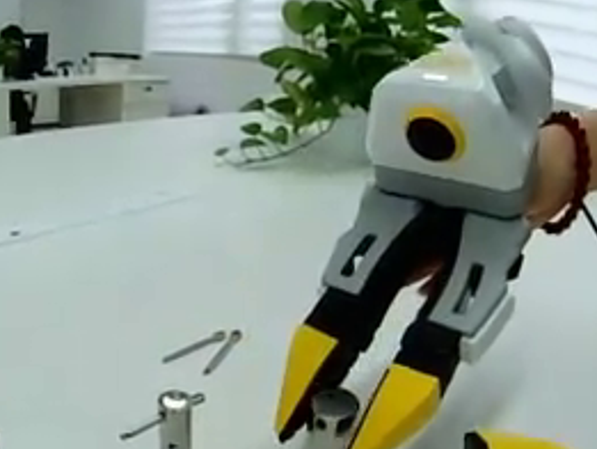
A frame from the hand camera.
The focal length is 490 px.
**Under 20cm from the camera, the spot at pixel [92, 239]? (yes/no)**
No

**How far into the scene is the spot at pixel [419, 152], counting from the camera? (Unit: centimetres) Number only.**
20.3

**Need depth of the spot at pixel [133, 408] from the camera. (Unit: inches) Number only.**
9.8

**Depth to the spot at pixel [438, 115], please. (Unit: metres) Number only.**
0.185

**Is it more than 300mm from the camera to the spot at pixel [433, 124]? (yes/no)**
No

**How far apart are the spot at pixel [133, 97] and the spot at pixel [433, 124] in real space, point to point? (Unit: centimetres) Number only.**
333.0

